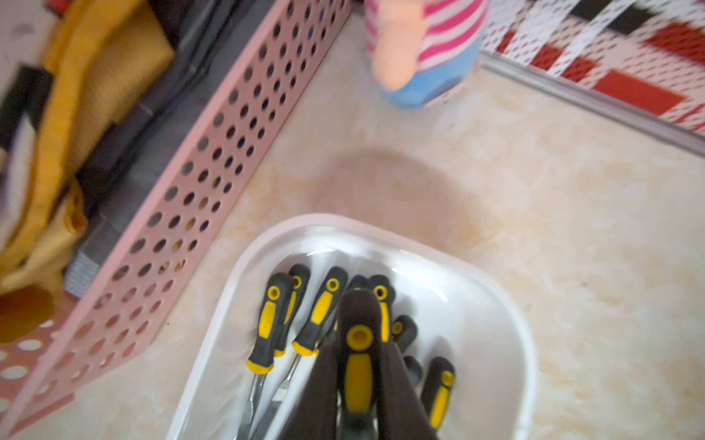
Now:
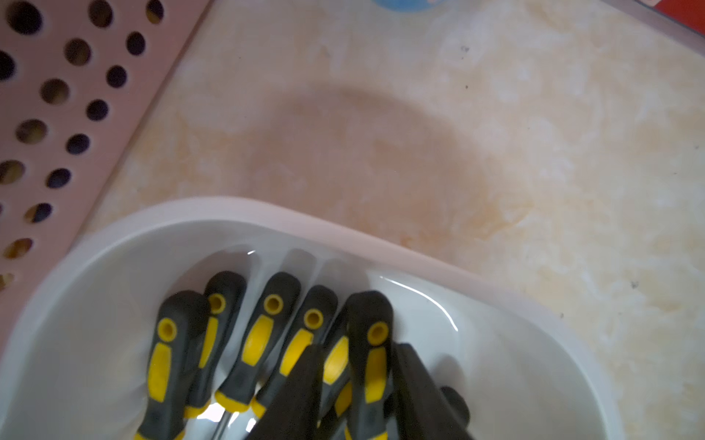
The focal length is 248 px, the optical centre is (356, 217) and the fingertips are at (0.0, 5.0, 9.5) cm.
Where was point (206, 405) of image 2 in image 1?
[285, 351]
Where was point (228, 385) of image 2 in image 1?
[301, 337]
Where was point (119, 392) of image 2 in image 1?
[239, 331]
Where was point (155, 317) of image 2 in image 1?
[265, 287]
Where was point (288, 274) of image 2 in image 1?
[340, 267]
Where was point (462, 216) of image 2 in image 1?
[453, 233]
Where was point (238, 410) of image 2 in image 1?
[306, 354]
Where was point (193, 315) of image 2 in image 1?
[289, 285]
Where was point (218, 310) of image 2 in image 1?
[297, 286]
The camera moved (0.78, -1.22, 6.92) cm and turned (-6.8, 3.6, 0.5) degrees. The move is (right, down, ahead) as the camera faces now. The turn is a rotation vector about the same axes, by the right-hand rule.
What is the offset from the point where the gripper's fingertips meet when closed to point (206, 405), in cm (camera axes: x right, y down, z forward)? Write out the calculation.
Match in image 1: (285, 351)
Lens distortion: small
Corrected for the turn = (285, 351) rotated by (6.8, -3.6, -0.5) degrees = (273, 318)
Parallax in y = 318 − 405 = -87 px
Pixels from centre = 318 − 217 = 101 px
Depth = (focal length × move down − pixels from centre × move ahead) ÷ parallax = (248 × (-1.22) − 101 × 6.92) ÷ (-87) = (-302.56 − 698.92) ÷ (-87) = -1001.48 ÷ (-87) = 11.5 cm
Right of the camera ≈ -7.0 cm
Down from the camera ≈ 8.2 cm
From the fingertips = (right, down, depth) − fingertips = (-7.0, 8.2, 11.5) − (0.0, 5.0, 9.5) = (-7.0, 3.2, 2.0) cm
Is that point where the fingertips would close? no
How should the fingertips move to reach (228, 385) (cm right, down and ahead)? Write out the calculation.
Match in image 1: (301, 337)
Lens distortion: small
Corrected for the turn = (301, 337) rotated by (6.8, -3.6, -0.5) degrees = (288, 305)
Parallax in y = 305 − 385 = -80 px
Pixels from centre = 305 − 217 = 88 px
Depth = (focal length × move down − pixels from centre × move ahead) ÷ parallax = (248 × (-1.22) − 88 × 6.92) ÷ (-80) = (-302.56 − 608.96) ÷ (-80) = -911.52 ÷ (-80) = 11.4 cm
Right of the camera ≈ -5.9 cm
Down from the camera ≈ 7.3 cm
From the fingertips = (right, down, depth) − fingertips = (-5.9, 7.3, 11.4) − (0.0, 5.0, 9.5) = (-5.9, 2.3, 1.9) cm
Is that point where the fingertips would close? no
